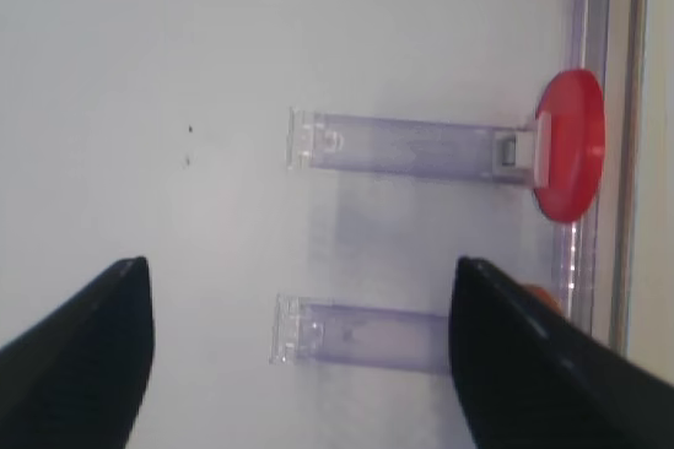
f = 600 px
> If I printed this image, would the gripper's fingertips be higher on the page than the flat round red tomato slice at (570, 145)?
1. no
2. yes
1
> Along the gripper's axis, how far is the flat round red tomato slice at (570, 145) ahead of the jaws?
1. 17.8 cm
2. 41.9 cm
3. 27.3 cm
1
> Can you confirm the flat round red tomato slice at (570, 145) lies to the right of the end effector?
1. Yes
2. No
1
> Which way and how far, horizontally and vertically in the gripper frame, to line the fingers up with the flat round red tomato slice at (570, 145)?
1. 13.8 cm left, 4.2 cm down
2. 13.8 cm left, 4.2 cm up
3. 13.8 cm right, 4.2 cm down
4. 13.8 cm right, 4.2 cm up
3
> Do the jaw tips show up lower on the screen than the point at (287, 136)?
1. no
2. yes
2
